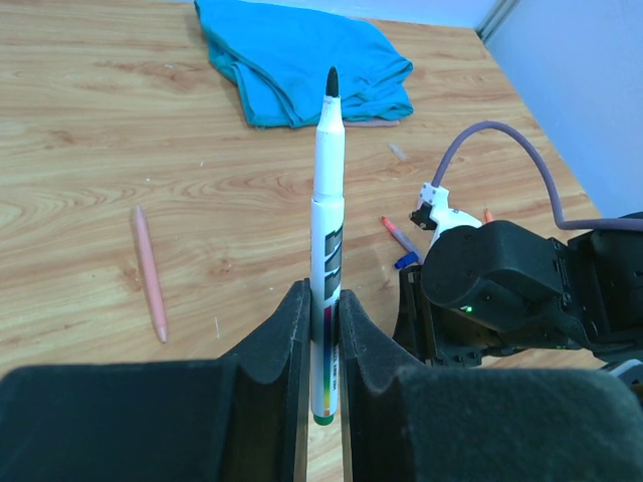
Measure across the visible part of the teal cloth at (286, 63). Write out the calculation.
Actual size ≈ 30.6 cm
Edges: (211, 63), (411, 63)
Size in the image = 411 − 211 = 200 px
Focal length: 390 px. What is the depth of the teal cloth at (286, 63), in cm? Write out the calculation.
Distance = focal length × actual size ÷ size in the image = 390 × 30.6 ÷ 200 = 59.7 cm
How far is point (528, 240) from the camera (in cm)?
24.3
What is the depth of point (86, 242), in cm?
38.3
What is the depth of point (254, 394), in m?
0.049
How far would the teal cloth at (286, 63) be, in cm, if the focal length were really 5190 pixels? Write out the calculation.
Distance = focal length × actual size ÷ size in the image = 5190 × 30.6 ÷ 200 = 794.1 cm
